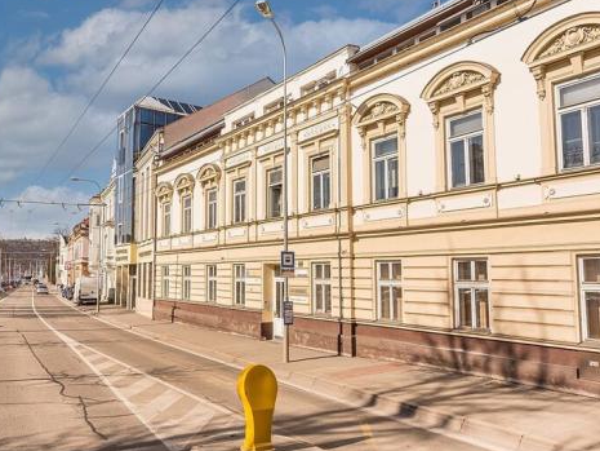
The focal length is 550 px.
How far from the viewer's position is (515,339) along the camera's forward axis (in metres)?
12.4

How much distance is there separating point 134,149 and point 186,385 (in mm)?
30880

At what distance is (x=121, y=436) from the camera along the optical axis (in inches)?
323

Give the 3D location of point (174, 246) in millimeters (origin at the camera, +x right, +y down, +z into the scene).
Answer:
(-6883, 1133, 29984)

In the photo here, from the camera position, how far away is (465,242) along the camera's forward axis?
1367 centimetres

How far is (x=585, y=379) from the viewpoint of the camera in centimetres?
1115

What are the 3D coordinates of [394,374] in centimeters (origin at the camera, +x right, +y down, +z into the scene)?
(224, 356, 1360)

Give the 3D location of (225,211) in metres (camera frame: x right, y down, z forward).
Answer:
(-3.38, -0.64, 24.73)

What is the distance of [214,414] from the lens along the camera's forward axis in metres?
9.68

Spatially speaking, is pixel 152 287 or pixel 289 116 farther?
pixel 152 287

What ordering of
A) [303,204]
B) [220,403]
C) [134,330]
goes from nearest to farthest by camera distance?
[220,403] < [303,204] < [134,330]

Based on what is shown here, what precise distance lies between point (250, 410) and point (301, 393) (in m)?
5.26

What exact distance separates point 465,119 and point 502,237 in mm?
3211

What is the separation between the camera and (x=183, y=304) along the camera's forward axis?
28.2 meters

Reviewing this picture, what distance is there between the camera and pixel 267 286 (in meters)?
21.8

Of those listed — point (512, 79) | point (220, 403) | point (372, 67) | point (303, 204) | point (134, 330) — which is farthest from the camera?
point (134, 330)

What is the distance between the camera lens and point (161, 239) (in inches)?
1255

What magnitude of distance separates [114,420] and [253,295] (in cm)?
1322

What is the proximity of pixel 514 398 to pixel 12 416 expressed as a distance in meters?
9.16

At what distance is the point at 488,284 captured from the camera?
43.4ft

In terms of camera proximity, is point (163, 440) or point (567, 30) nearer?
point (163, 440)

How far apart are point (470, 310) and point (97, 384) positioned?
29.3ft

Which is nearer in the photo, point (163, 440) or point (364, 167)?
point (163, 440)
